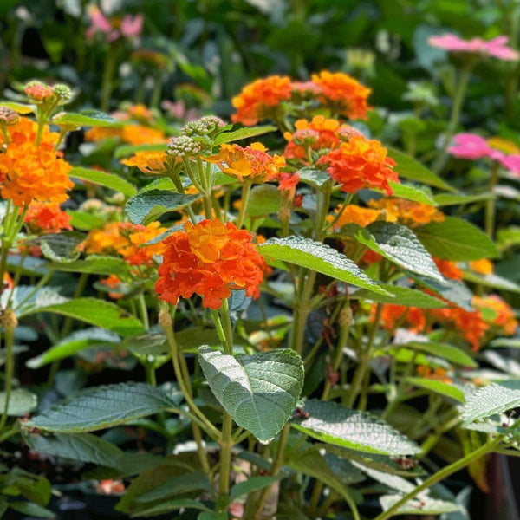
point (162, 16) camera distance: 99.5 cm.
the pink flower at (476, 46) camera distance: 77.9 cm.
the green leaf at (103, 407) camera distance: 45.4 cm.
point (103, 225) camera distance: 53.7 cm.
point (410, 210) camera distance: 50.3 cm.
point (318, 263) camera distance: 41.3 cm.
